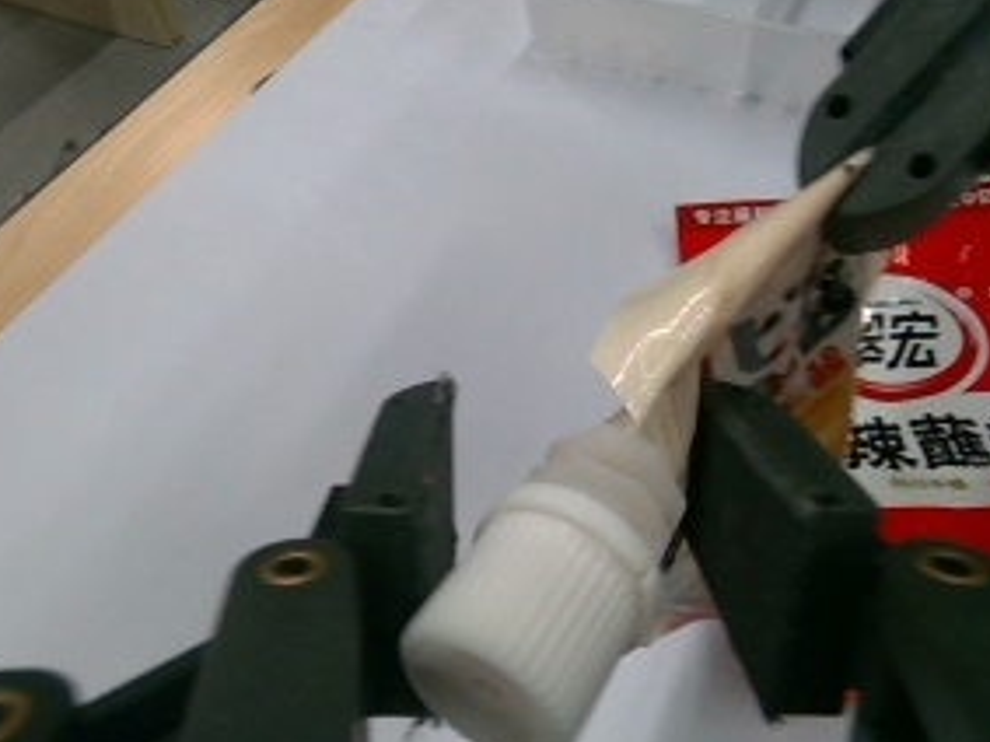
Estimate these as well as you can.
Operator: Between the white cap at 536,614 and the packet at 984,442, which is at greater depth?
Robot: The packet, it's more distant.
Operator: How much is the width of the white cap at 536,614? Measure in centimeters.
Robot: About 1.9 cm.
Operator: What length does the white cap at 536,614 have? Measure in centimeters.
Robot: Around 3.7 cm, longest side.
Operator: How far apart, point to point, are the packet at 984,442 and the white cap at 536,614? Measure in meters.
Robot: Around 0.279 m.
